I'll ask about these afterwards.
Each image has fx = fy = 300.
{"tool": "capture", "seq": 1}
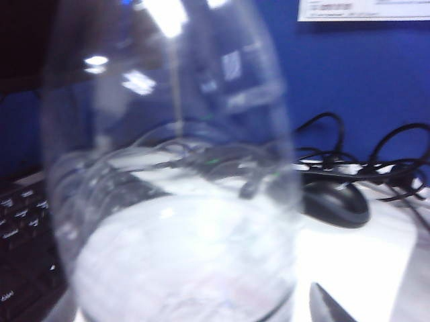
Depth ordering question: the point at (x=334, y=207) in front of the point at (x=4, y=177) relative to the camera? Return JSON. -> {"answer": true}
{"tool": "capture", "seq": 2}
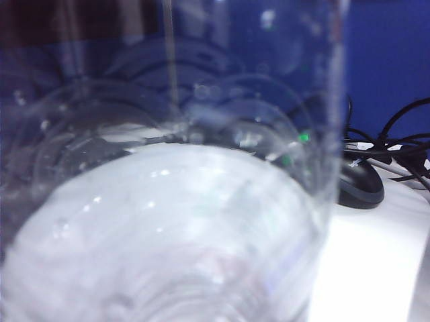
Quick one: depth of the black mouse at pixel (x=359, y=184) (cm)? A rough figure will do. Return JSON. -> {"answer_cm": 27}
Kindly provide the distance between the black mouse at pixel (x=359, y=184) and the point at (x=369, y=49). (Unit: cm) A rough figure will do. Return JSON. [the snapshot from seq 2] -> {"answer_cm": 27}
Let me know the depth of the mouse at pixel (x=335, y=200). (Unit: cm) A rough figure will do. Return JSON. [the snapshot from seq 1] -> {"answer_cm": 29}
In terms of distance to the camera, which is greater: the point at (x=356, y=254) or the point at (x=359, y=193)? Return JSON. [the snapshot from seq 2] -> {"answer": "point at (x=359, y=193)"}
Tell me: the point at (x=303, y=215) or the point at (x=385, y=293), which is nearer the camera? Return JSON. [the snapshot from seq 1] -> {"answer": "point at (x=385, y=293)"}
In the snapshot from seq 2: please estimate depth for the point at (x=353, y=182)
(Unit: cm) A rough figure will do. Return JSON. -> {"answer_cm": 27}
